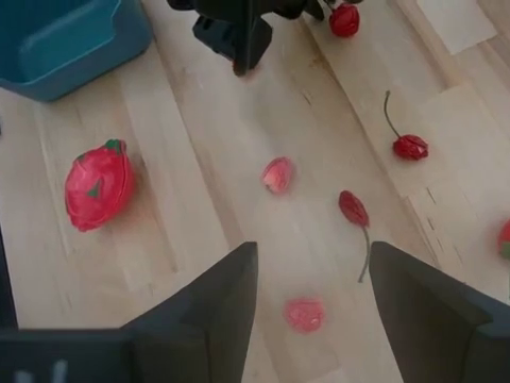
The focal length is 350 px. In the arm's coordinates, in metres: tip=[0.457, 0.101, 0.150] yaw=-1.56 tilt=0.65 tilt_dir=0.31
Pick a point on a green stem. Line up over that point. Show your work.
Green stem: at (360, 278)
Spot straight below the gripper: (346, 271)
Offset right in the image ≈ 0.010 m
Offset up in the image ≈ -0.005 m
Image right, in the arm's axes = (cos(yaw), sin(yaw)) = (cos(-1.56), sin(-1.56)) = (0.011, -1.000)
Image up, in the arm's axes = (-sin(yaw), cos(yaw)) = (1.000, 0.011)
Move = offset right × image right + offset up × image up = 0.010 × (0.011, -1.000) + (-0.005) × (1.000, 0.011) = (-0.005, -0.010) m
New position = tip + move = (0.457, 0.101) + (-0.005, -0.010) = (0.452, 0.091) m
Distance to move = √((-0.005)² + (-0.010)²) = 0.011 m
Lined up already (within 0.02 m)? 0.011 < 0.02, so yes
